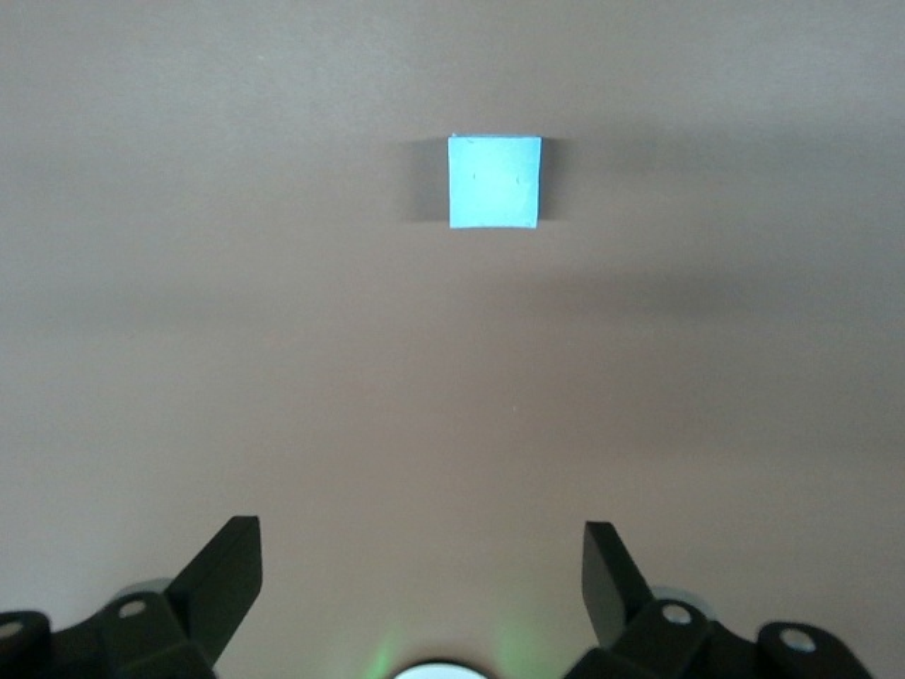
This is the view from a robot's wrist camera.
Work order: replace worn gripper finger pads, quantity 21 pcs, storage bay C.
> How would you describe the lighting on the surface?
Dim and uneven, with soft shadows
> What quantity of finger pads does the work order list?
21 pcs
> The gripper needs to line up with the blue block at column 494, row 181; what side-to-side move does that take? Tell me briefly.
Roughly 35 mm right for the blue block at column 494, row 181.
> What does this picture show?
A light blue square block sits on a plain greyish surface, with the black fingers of a gripper at the bottom of the view.
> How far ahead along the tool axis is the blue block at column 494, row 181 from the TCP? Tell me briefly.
216 mm more.
